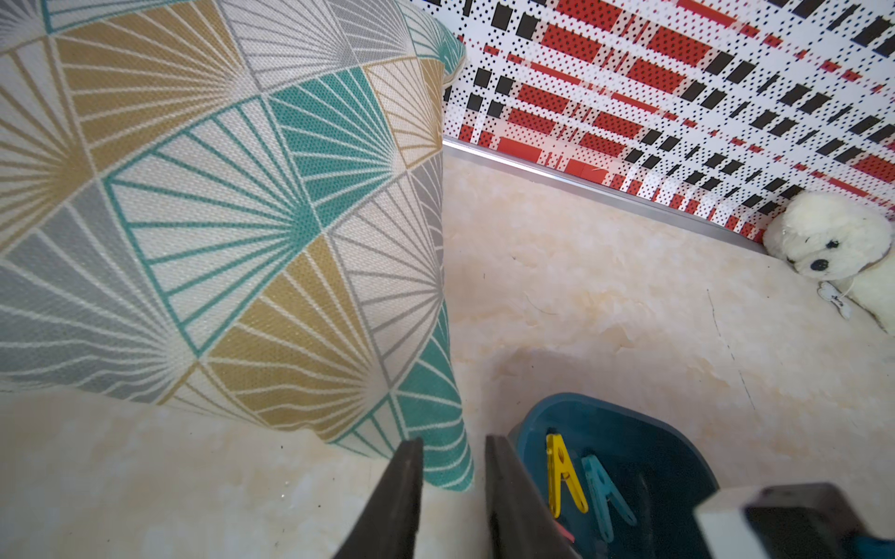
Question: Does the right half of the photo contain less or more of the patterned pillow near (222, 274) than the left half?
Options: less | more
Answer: less

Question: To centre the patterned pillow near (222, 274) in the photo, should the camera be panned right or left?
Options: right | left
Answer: left

